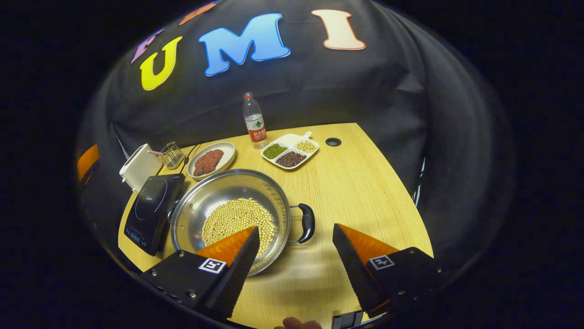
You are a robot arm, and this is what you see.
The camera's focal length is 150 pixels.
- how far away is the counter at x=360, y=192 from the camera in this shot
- 310 millimetres
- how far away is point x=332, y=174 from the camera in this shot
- 370 millimetres
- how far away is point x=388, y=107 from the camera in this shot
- 469 millimetres
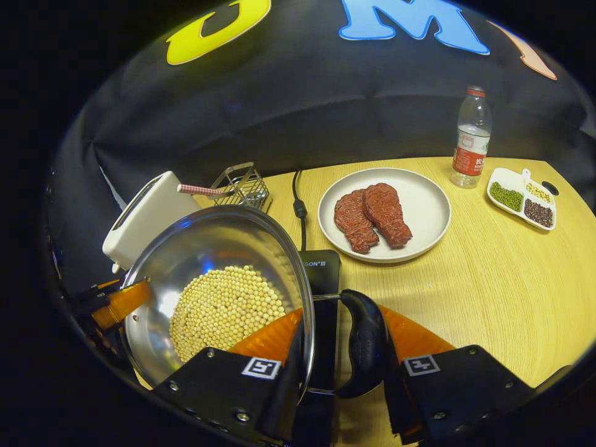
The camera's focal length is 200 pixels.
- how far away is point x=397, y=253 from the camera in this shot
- 243 millimetres
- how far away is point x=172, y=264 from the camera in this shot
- 238 millimetres
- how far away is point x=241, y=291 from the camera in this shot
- 210 millimetres
